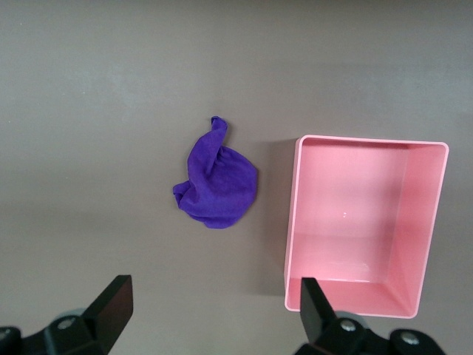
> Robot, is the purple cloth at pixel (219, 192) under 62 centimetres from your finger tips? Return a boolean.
True
